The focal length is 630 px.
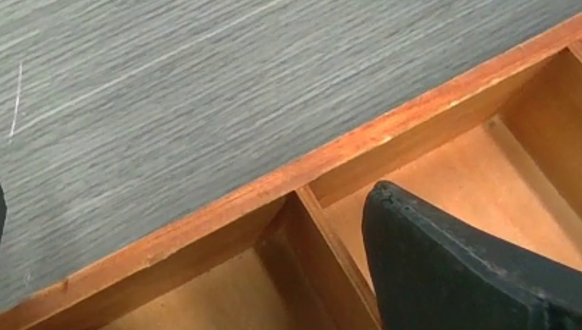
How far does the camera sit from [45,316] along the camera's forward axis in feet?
0.433

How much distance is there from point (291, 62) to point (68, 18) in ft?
0.268

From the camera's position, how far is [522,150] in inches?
8.28

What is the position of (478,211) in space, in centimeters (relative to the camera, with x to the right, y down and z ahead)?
(5.6, 1.4, 20.3)

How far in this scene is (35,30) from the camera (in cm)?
21.0

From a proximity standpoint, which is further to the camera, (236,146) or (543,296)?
(236,146)

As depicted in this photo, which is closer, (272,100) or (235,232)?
(235,232)

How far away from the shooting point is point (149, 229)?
191mm

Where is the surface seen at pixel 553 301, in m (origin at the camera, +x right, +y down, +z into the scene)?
(0.032, 0.017, 0.083)

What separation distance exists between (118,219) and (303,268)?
0.058 metres

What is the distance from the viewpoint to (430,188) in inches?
8.02

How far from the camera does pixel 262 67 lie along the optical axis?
215 millimetres

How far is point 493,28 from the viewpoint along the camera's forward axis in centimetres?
23.2

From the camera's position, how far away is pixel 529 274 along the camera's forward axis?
0.316 ft

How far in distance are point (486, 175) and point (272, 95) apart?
7.1 cm

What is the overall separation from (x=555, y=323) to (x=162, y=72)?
15.9 centimetres

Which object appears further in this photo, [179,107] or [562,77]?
[179,107]
